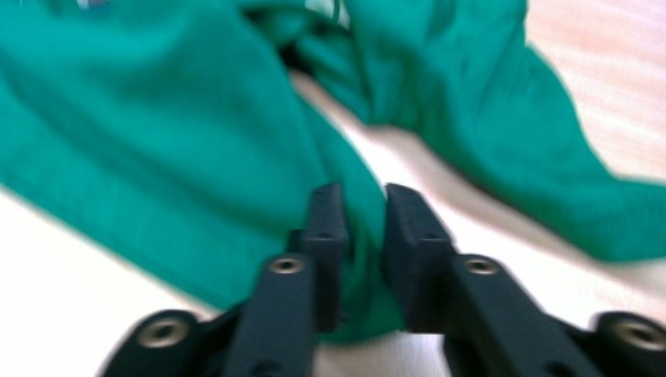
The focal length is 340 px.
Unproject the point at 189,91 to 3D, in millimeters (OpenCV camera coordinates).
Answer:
(-55, -38, 130)

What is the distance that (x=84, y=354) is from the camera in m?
0.096

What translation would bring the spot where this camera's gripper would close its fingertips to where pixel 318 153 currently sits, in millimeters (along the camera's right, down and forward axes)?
(-14, -21, 7)

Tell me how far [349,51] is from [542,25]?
0.119 meters

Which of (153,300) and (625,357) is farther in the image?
(153,300)

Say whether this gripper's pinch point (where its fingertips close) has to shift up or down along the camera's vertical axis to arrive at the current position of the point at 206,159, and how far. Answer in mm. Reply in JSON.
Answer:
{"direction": "up", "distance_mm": 18}

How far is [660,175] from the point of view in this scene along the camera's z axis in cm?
13.7

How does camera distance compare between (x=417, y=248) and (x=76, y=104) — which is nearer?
(x=417, y=248)

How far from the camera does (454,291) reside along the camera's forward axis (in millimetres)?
66

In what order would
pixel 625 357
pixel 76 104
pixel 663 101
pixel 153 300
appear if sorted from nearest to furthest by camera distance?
pixel 625 357 → pixel 153 300 → pixel 76 104 → pixel 663 101

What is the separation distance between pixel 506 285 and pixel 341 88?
0.362 ft

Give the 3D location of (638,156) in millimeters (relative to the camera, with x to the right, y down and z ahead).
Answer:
(129, -14, 142)

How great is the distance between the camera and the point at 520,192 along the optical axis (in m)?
0.108

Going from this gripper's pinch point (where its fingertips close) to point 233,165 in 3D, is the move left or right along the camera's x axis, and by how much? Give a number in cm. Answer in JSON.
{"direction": "left", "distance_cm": 4.2}

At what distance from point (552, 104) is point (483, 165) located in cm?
6.3

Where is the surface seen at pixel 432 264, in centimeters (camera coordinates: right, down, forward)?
(2.2, 1.6, 7.2)

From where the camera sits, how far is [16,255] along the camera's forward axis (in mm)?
110

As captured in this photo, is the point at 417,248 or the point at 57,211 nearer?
the point at 417,248

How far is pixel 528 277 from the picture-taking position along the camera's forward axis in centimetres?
11.4

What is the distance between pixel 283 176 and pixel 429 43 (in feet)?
0.288

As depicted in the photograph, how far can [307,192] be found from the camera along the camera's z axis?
0.109m

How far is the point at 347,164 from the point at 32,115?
119 millimetres

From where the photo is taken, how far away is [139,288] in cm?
10.5

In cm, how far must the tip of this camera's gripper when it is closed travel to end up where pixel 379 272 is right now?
2.3

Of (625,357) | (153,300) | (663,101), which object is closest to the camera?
(625,357)

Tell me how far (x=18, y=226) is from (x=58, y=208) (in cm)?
2.9

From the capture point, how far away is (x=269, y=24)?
0.155 m
